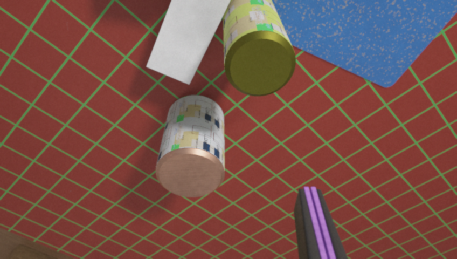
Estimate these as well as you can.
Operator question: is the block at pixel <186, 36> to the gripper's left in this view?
yes
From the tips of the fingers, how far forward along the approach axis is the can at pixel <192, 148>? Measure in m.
around 0.147 m
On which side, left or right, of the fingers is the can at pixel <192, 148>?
left
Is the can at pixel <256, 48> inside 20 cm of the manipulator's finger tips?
yes
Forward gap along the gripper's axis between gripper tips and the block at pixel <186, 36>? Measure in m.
around 0.204 m
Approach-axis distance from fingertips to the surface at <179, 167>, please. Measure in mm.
around 142 mm
